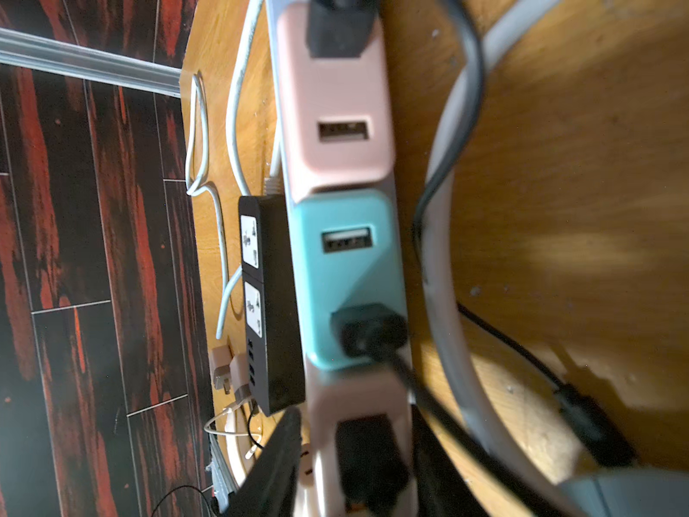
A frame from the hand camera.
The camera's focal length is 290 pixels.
### Which is at less depth: the spot at (507, 415) or the spot at (98, 213)?
the spot at (507, 415)

### I'd like the distance from the camera to the spot at (262, 109). Report lengths in cm.
around 24.2 cm

### So how far away from us is the spot at (470, 329) in this picture? Report lengths in cm.
around 10.6 cm

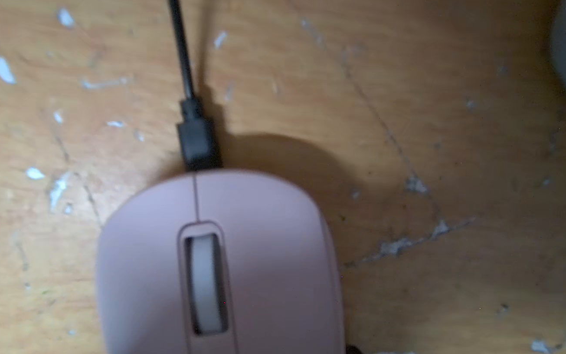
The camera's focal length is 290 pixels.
### I'd like the distance from the camera to the spot at (460, 160). Report lengths in cm.
around 8.8 cm

### So how far away from us is the spot at (507, 22) in this picture? Report lengths in cm.
around 8.2 cm

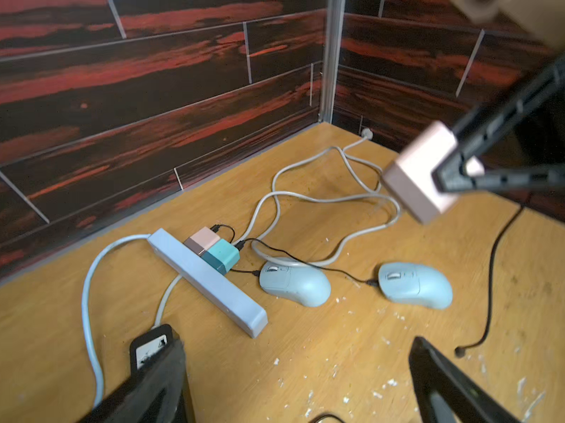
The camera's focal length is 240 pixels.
### I'd like the distance from the camera to the spot at (450, 25). Report lengths in cm.
around 46.5 cm

### So how far away from us is the pink charger near (201, 238) in this picture? Report lengths in cm.
around 38.0 cm

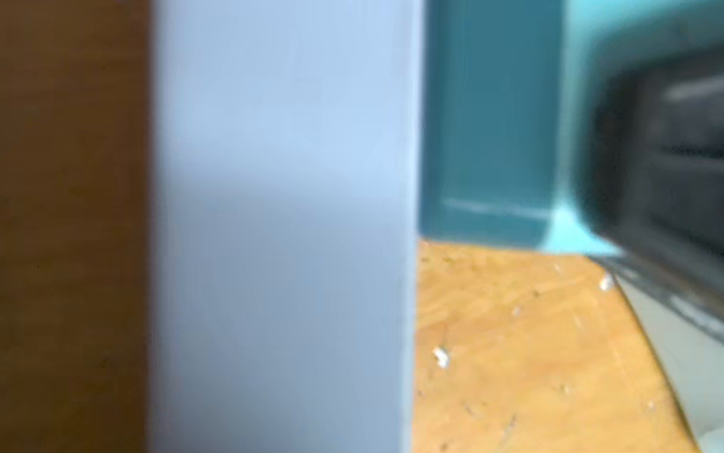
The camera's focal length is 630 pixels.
### I'd like the distance from the camera to the spot at (589, 96). Report lengths in cm.
around 6.6 cm

### So how far away from us is the spot at (626, 342) in this picture? Report lengths in cm.
around 16.0 cm

